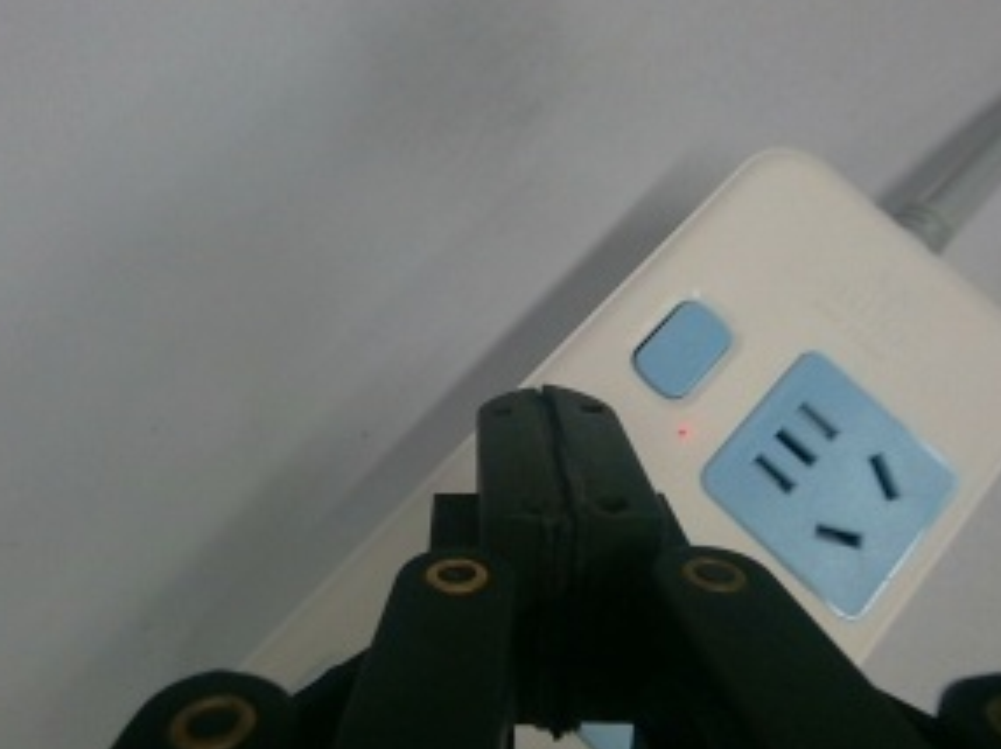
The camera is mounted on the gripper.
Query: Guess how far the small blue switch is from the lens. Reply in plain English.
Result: 13.2 cm, roughly.
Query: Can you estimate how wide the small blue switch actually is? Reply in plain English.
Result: Approximately 1.1 cm.
